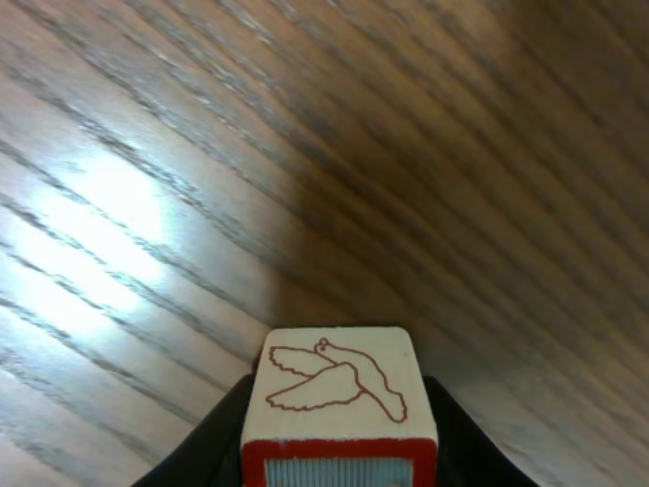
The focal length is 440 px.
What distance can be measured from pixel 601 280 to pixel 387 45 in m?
0.07

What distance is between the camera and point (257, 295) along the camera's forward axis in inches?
3.55

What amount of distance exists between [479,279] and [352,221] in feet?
0.10

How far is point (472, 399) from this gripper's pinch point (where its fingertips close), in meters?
0.03

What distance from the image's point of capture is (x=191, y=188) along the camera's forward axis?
0.08m

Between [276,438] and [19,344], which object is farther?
[19,344]

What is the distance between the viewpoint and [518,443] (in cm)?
10.7

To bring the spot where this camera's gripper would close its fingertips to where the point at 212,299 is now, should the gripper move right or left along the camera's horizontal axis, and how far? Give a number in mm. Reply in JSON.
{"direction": "left", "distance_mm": 24}

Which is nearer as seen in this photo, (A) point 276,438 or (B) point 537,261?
(A) point 276,438

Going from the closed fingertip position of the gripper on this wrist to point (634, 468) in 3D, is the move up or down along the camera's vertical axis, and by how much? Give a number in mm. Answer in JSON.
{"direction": "down", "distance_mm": 25}

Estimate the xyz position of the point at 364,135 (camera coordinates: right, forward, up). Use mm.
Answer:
(7, 79, 19)

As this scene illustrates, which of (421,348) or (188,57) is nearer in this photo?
(188,57)

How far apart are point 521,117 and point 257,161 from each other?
0.05m

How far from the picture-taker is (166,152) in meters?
0.08

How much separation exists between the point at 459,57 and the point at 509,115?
0.01 meters

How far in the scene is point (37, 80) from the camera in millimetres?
75

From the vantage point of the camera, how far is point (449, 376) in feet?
0.32

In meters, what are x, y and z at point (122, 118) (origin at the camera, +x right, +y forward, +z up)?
(-0.035, 0.077, 0.022)

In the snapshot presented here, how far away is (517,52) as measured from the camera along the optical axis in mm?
74

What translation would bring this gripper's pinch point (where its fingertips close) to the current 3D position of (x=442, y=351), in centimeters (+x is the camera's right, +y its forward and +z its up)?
(2.5, 0.1, 1.0)

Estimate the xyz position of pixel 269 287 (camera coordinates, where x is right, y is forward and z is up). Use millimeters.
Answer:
(-11, 90, -9)

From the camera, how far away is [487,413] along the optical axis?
4.07 inches

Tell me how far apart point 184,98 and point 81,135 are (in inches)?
0.77

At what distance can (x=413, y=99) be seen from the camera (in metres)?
0.08
